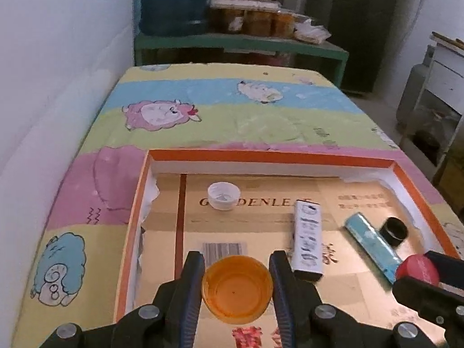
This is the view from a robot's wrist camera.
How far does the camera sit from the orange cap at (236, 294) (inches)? 4.6 inches
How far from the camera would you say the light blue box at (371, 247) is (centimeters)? 22.9 centimeters
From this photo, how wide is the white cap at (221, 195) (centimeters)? 3.2 centimeters
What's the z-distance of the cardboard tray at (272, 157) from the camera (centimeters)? 29.7 centimeters
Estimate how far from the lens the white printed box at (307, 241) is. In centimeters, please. 22.2 centimeters
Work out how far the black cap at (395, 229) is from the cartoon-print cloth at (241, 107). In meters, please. 0.304 meters
